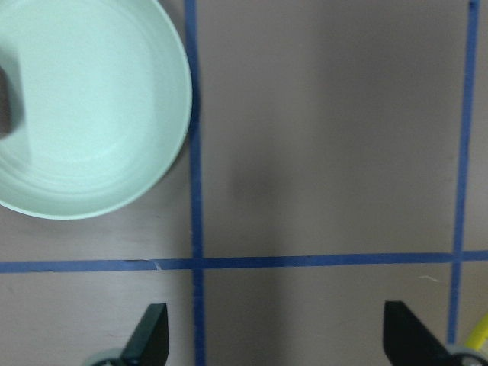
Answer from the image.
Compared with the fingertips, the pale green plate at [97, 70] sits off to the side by 13.2 centimeters to the left.
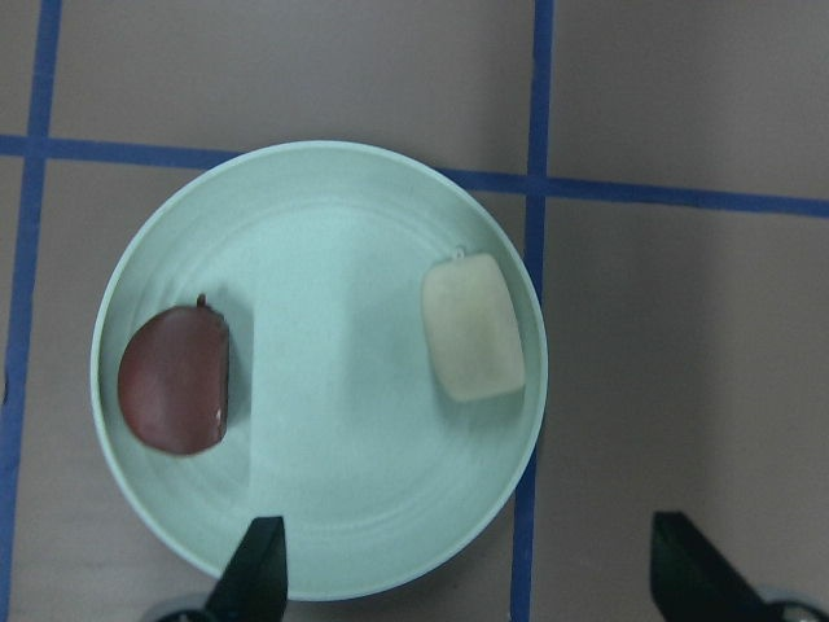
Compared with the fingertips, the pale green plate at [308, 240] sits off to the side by 6.2 centimeters to the left.
